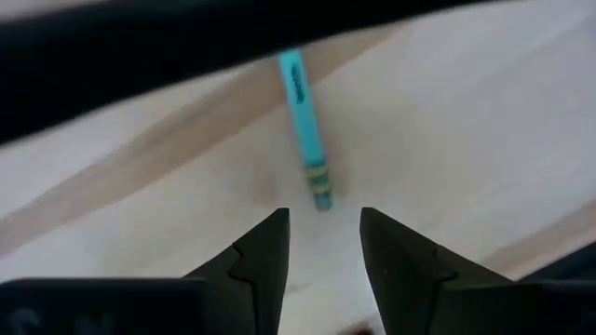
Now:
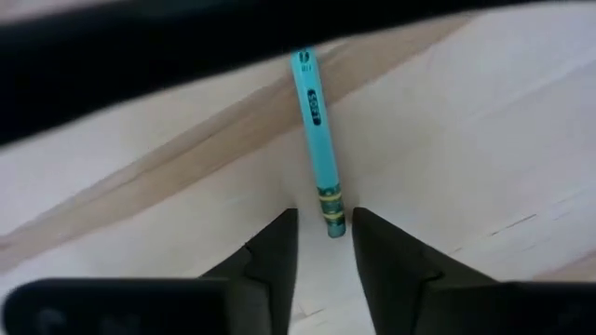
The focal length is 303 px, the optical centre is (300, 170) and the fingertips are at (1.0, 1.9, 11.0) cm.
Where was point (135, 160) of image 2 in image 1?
[125, 143]
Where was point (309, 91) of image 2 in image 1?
[293, 70]
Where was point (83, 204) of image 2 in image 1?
[77, 187]
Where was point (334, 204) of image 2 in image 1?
[321, 178]
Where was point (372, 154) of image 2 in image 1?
[355, 130]
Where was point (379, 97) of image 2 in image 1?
[359, 76]
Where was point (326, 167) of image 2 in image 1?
[311, 143]
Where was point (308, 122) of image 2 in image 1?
[292, 100]
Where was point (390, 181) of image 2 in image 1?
[375, 156]
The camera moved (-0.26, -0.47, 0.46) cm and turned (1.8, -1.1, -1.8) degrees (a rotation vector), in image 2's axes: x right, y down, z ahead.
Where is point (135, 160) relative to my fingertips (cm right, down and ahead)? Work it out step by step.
Same point in image 1: (125, 143)
Lens distortion: small
With the camera's turn undone = (125, 143) rotated by (-1.8, 1.1, 1.8) degrees = (134, 147)
Parallax in y = 147 - 160 = -13 px
Pixels from centre = 147 - 170 = -23 px
Depth = (focal length × move down - pixels from centre × move ahead) / parallax = (303 × (-0.47) - (-23) × 0.46) / (-13) = (-142.41 - (-10.58)) / (-13) = -131.83 / (-13) = 10.1 cm
Right of the camera = (x - centre x) × depth / focal length = (135 - 300) × 10.1 / 303 = -5.5 cm
Down from the camera = (y - centre y) × depth / focal length = (160 - 170) × 10.1 / 303 = -0.3 cm
Offset = (right, down, depth) - fingertips = (-5.5, -0.3, 10.1) - (1.0, 1.9, 11.0) = (-6.5, -2.2, -0.9) cm
Would closing now pinch that exact spot? no
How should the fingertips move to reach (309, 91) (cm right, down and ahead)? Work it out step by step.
Same point in image 1: (293, 70)
Lens distortion: small
With the camera's turn undone = (293, 70) rotated by (-1.8, 1.1, 1.8) degrees = (302, 80)
Parallax in y = 80 - 91 = -11 px
Pixels from centre = 80 - 170 = -90 px
Depth = (focal length × move down - pixels from centre × move ahead) / parallax = (303 × (-0.47) - (-90) × 0.46) / (-11) = (-142.41 - (-41.4)) / (-11) = -101.01 / (-11) = 9.2 cm
Right of the camera = (x - centre x) × depth / focal length = (309 - 300) × 9.2 / 303 = 0.3 cm
Down from the camera = (y - centre y) × depth / focal length = (91 - 170) × 9.2 / 303 = -2.4 cm
Offset = (right, down, depth) - fingertips = (0.3, -2.4, 9.2) - (1.0, 1.9, 11.0) = (-0.7, -4.3, -1.8) cm
Would closing now pinch that exact spot? no
